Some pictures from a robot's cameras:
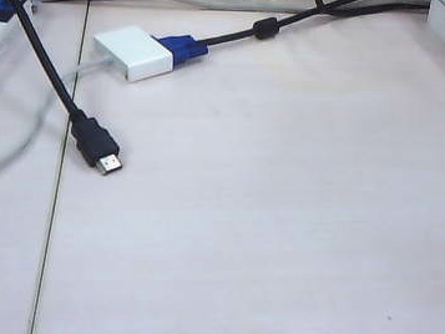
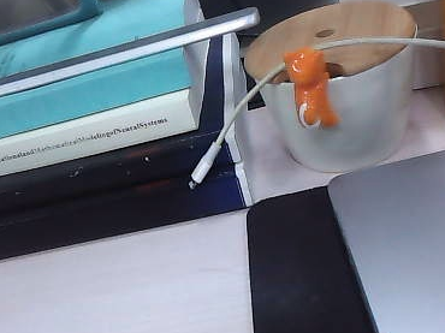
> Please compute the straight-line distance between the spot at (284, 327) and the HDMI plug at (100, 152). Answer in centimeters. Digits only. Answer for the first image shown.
14.0
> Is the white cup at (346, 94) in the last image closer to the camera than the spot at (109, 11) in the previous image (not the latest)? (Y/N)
Y
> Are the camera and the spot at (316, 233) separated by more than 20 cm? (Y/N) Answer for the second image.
Y
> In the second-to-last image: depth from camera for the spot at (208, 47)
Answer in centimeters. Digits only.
45.7
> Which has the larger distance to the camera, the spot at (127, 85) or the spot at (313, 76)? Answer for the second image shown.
spot at (127, 85)
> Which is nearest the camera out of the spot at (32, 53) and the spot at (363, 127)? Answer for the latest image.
spot at (363, 127)
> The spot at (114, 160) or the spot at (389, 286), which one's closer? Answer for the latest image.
spot at (389, 286)
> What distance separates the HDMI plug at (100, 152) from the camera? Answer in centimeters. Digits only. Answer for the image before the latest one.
31.7
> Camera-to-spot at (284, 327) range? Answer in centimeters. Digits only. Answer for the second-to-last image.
25.1
